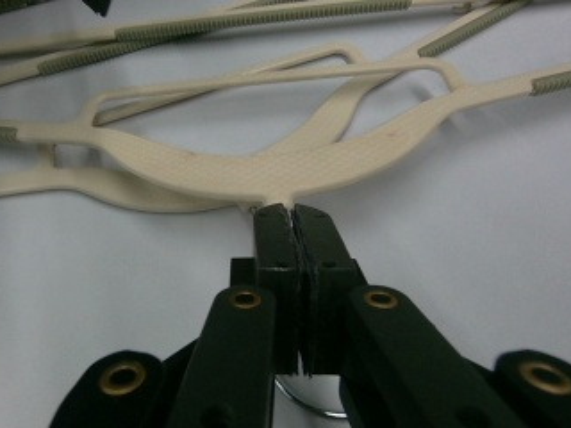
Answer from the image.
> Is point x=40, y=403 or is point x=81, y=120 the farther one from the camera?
point x=81, y=120
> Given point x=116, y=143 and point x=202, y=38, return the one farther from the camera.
point x=202, y=38
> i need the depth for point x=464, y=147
16.1cm
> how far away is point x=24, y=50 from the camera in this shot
20.1cm
